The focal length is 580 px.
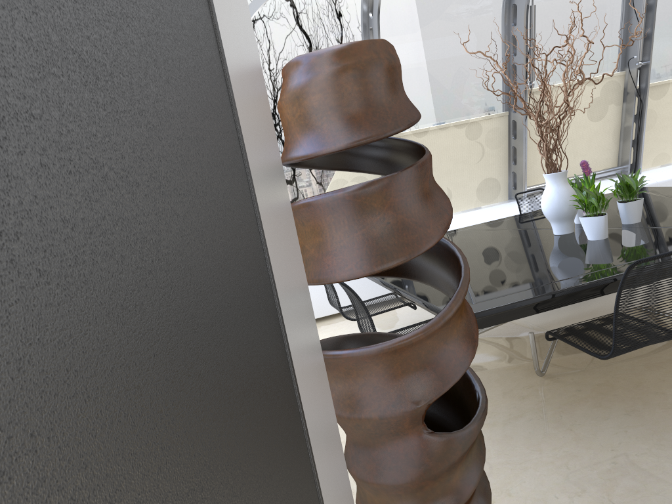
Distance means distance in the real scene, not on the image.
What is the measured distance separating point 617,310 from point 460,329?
1352mm

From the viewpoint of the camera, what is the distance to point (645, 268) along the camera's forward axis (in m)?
2.46

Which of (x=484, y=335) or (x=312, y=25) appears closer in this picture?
(x=484, y=335)

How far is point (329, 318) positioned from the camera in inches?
239

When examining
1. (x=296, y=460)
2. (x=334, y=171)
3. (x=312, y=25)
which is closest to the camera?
(x=296, y=460)

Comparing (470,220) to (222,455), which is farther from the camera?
(470,220)

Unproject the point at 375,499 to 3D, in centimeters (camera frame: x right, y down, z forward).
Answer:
(11, 67, 158)

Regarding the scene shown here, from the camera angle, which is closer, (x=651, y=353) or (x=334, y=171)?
(x=651, y=353)

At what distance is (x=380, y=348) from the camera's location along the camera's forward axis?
1.41 m

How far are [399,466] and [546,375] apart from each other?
245 centimetres

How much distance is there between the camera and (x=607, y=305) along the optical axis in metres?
3.38

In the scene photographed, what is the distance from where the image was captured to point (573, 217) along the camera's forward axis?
3.99 m

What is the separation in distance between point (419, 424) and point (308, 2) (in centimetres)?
478

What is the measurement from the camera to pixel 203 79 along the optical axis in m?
0.44

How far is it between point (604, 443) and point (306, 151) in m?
2.24

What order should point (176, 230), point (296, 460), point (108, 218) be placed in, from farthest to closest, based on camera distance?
point (296, 460) > point (176, 230) > point (108, 218)

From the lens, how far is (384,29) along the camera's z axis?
577cm

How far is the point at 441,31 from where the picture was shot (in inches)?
234

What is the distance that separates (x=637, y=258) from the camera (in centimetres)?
303

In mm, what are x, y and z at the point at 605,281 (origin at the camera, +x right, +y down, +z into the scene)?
(1292, 143, 2790)

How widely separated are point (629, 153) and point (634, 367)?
13.7 feet

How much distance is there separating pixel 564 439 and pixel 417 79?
13.7ft

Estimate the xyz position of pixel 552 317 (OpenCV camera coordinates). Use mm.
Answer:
(1212, 366, 3261)
